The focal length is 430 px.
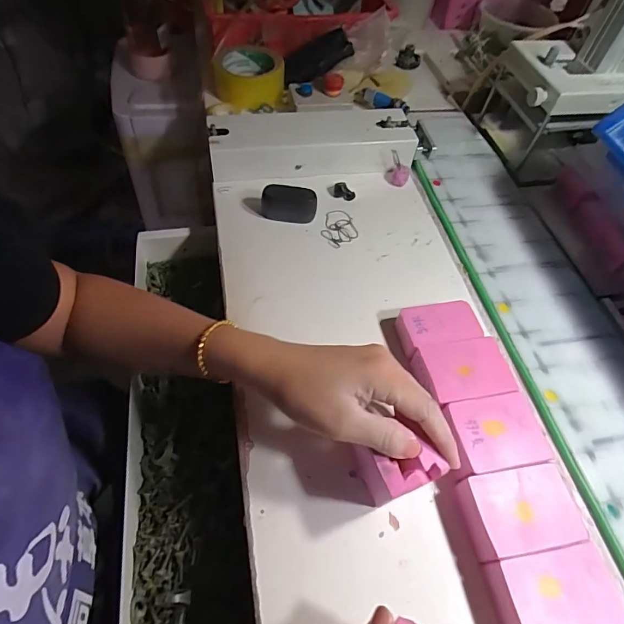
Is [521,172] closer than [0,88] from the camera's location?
Yes

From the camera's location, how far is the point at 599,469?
1.138ft

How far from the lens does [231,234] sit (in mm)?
475

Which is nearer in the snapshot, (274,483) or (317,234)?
(274,483)

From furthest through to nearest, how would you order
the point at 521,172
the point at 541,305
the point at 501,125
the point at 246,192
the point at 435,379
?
1. the point at 501,125
2. the point at 521,172
3. the point at 246,192
4. the point at 541,305
5. the point at 435,379

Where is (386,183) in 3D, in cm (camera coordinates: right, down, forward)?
(9.4, -16.3, 53.8)

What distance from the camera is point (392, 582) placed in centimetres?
29.9

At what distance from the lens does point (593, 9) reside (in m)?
0.51

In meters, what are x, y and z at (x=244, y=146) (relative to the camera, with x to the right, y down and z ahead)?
(-0.079, -0.192, 0.490)

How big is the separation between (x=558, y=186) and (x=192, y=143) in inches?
21.43

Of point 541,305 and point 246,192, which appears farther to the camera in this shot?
point 246,192

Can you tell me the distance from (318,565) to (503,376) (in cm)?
20.8

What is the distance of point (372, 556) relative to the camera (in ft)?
1.01

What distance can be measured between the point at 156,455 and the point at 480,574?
29.3 centimetres

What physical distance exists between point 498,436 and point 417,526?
9.2cm

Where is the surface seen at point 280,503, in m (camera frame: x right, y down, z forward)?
(-0.024, 0.144, 0.323)

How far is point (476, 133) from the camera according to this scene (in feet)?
1.99

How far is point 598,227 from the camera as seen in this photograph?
499mm

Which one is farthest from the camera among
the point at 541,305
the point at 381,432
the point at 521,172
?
the point at 521,172

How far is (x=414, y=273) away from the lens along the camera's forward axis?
0.46 m

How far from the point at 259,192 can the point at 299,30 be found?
299 millimetres

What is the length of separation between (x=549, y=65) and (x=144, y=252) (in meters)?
0.54

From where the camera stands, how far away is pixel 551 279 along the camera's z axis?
0.46m
